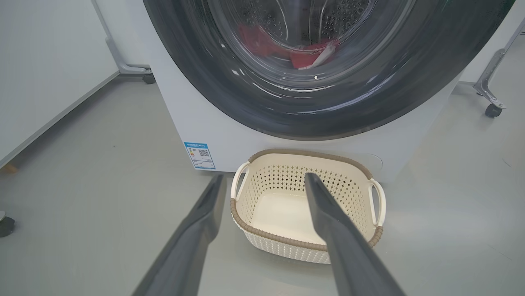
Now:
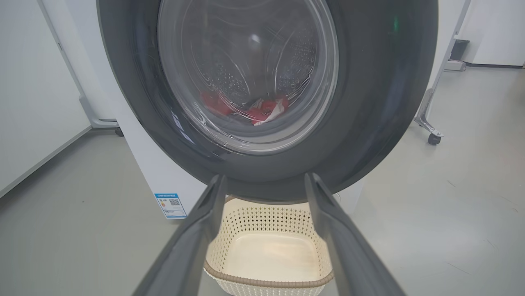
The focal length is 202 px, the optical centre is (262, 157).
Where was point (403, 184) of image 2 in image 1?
[451, 157]
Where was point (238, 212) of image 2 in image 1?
[268, 169]
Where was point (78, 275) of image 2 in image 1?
[112, 214]
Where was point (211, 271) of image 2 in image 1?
[240, 222]
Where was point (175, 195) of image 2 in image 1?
[205, 145]
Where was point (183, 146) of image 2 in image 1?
[217, 90]
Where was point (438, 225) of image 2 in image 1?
[485, 205]
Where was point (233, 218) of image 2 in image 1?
[262, 175]
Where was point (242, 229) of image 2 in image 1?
[270, 186]
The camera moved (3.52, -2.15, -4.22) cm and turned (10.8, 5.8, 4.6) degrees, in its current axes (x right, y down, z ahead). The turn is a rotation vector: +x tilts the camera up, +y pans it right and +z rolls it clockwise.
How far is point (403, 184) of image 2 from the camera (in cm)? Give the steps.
Same point in image 1: (451, 157)
Lens distortion: too large to triangulate
Depth by eye ≈ 73.9 cm
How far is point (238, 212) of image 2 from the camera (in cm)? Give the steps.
Same point in image 1: (268, 169)
Lens distortion: small
Corrected for the turn = (268, 169) rotated by (-10.8, -5.8, -4.6) degrees = (250, 208)
Shift in x = 250 − 238 = 12 px
Pixels from centre = 250 − 262 = -12 px
Depth = (focal length × move right − pixels from centre × move ahead) ÷ shift = (202 × 3.52 − (-12) × (-4.22)) ÷ 12 = (711.04 − 50.64) ÷ 12 = 660.4 ÷ 12 = 55.0 cm
